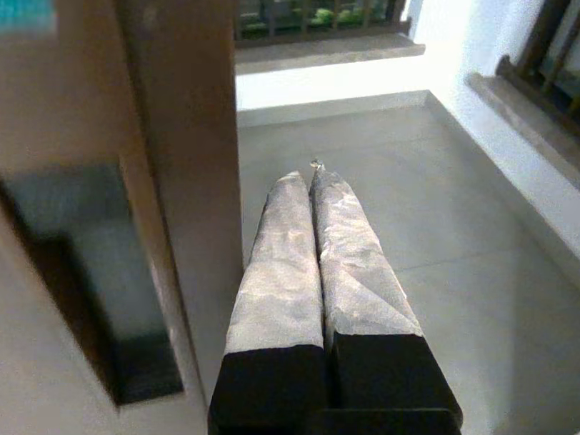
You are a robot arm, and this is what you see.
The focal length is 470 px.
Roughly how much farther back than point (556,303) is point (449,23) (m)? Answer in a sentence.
Point (449,23) sits deeper in the scene than point (556,303), by 0.41 meters.

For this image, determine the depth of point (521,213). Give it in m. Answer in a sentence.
Relative to the camera, point (521,213) sits at a depth of 1.60 meters.

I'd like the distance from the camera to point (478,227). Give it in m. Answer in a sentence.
Point (478,227) sits 1.55 meters from the camera.

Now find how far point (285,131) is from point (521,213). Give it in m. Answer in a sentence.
Between point (521,213) and point (285,131), the distance is 0.89 meters.

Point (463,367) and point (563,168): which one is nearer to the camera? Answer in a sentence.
Of the two, point (463,367) and point (563,168), the one nearest the camera is point (463,367).

